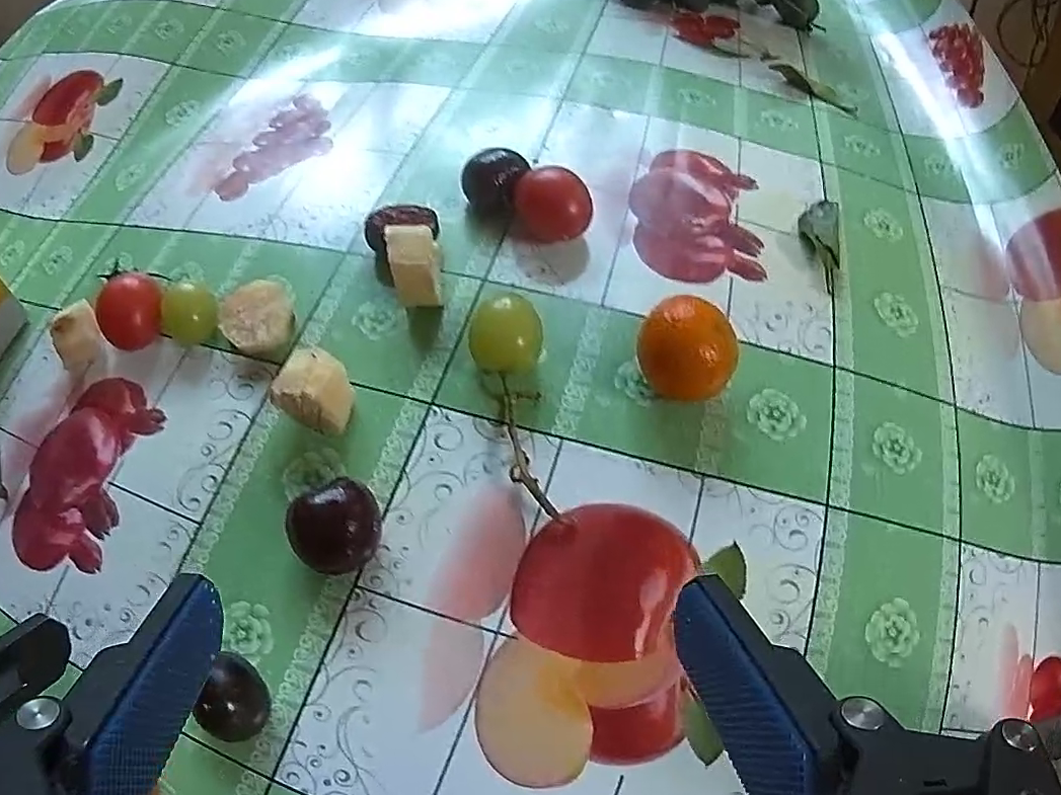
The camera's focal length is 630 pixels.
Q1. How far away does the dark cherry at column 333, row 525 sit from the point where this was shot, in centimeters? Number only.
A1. 17.9

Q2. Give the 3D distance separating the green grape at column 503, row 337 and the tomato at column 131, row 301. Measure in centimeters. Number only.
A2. 15.2

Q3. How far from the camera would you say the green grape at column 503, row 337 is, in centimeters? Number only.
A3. 20.6

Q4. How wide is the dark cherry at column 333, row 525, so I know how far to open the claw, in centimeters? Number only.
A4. 2.9

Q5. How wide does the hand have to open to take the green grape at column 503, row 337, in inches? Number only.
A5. 1.0

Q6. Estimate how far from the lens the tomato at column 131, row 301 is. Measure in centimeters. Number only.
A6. 23.2

